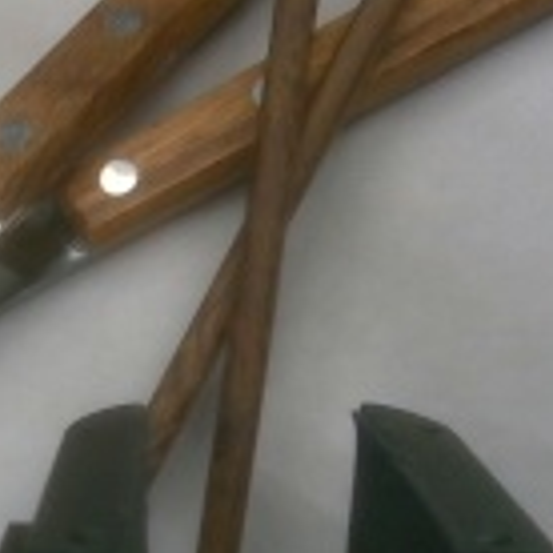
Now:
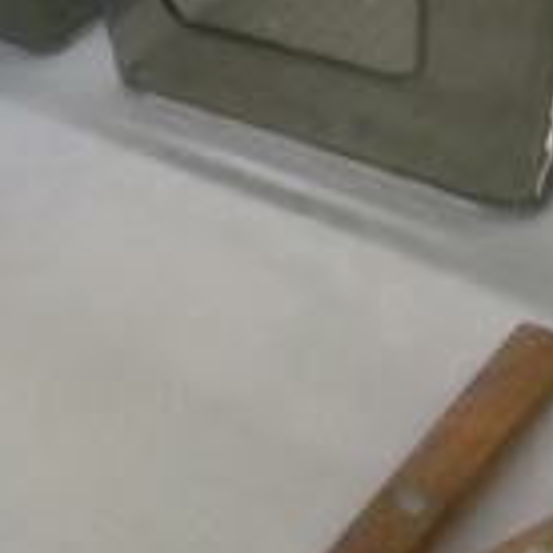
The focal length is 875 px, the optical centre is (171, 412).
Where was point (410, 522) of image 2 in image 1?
[118, 47]
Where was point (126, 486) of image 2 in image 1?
out of view
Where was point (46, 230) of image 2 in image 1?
out of view
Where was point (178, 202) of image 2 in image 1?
out of view
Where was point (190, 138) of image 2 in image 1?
out of view
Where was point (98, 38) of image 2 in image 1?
out of view
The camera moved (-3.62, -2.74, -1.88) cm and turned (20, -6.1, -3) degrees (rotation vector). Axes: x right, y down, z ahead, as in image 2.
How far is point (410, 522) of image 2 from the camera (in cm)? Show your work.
Match in image 1: (118, 47)
Lens distortion: small
With the camera's turn undone = (118, 47) rotated by (-20, 6.1, 3) degrees = (223, 372)
Parallax in x = 223 − 410 = -187 px
Pixels from centre = 223 − 171 = 52 px
Depth = (focal length × move right − pixels from centre × move ahead) ÷ parallax = (875 × (-3.62) − 52 × (-1.88)) ÷ (-187) = (-3167.5 − (-97.76)) ÷ (-187) = -3069.74 ÷ (-187) = 16.4 cm
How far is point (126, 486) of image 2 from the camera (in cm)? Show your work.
Match in image 1: out of view, so can't triangulate
Estimated depth ≈ 19.9 cm
